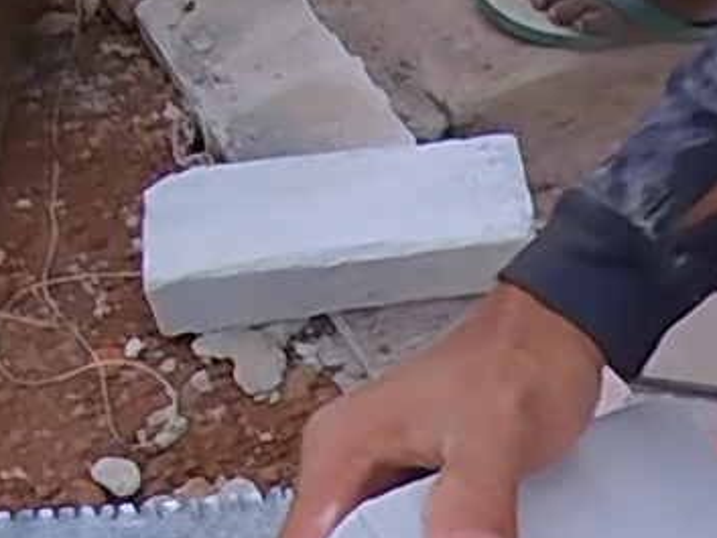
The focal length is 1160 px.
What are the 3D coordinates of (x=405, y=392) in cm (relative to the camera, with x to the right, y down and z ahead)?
(1.4, 3.6, 33.0)

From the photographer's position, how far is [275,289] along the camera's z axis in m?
0.588

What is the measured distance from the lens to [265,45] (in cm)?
74.5

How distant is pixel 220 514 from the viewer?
54.2cm

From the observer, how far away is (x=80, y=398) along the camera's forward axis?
60.4cm

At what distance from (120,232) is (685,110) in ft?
1.330

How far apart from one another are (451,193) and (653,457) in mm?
238

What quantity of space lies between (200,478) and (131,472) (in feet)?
0.114

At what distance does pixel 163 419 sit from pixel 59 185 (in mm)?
180

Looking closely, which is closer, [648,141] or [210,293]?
[648,141]

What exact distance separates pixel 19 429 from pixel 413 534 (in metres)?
0.369

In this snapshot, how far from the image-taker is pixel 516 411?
0.982ft

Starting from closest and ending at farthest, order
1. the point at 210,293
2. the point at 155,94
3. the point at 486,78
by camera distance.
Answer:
the point at 210,293, the point at 155,94, the point at 486,78

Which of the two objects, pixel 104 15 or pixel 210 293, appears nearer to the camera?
pixel 210 293

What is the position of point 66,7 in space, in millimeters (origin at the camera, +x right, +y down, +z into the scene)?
(-198, -177, 809)

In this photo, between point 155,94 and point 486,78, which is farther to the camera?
point 486,78

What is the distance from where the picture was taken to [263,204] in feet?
1.949

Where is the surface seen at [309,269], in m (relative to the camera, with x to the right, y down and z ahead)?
(-0.024, 0.000, 0.580)

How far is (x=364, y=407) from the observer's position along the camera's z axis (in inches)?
13.13

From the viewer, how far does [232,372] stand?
1.958ft

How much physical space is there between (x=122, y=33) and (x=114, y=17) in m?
0.022

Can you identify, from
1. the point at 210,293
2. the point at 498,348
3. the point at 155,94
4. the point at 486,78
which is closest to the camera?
the point at 498,348

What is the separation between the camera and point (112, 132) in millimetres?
721
